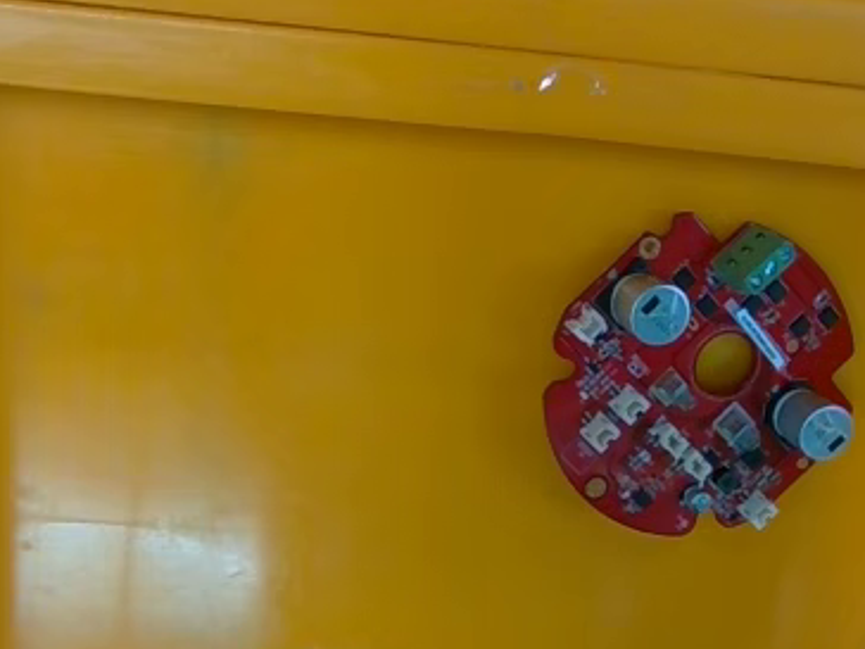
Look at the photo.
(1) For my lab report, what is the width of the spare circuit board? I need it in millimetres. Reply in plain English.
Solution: Edge to edge, the spare circuit board spans 92 millimetres.
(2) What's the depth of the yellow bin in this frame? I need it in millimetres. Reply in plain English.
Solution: The z-distance from the camera to the yellow bin is 256 millimetres.
